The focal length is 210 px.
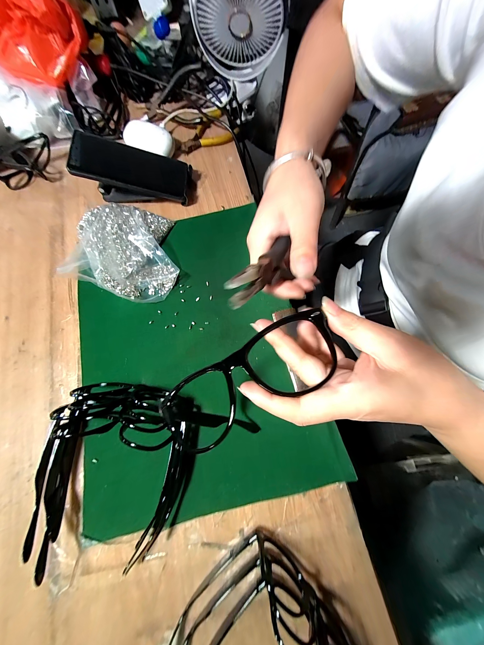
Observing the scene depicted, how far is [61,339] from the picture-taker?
0.308 m

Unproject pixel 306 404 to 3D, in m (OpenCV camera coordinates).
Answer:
(0.038, 0.049, 0.122)

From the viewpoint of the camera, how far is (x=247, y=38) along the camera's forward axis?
36.7 centimetres

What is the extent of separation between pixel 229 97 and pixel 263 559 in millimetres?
734

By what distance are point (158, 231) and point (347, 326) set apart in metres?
0.318

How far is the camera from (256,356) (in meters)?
0.290

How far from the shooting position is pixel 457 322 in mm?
171

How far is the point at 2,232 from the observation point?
1.180 ft

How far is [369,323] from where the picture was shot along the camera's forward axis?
13.6 cm

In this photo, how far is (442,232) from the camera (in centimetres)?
16.1

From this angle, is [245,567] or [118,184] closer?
[245,567]

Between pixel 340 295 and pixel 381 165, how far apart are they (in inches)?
37.46

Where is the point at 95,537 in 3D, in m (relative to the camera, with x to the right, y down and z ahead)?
(-0.174, 0.255, 0.243)

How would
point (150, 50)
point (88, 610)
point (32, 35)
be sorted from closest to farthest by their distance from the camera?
1. point (88, 610)
2. point (32, 35)
3. point (150, 50)

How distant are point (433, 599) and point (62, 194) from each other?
3.128 feet

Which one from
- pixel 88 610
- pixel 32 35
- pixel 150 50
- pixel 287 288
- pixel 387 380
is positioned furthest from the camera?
pixel 150 50

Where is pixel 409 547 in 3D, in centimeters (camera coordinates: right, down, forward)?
(34.8, 46.6, 42.5)

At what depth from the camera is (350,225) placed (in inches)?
50.53

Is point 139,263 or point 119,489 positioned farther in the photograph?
point 139,263

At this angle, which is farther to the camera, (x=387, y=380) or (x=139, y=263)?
(x=139, y=263)

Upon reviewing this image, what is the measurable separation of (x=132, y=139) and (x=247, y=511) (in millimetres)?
612

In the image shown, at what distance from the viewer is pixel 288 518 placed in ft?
0.797

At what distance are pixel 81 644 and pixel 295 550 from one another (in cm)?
25.0
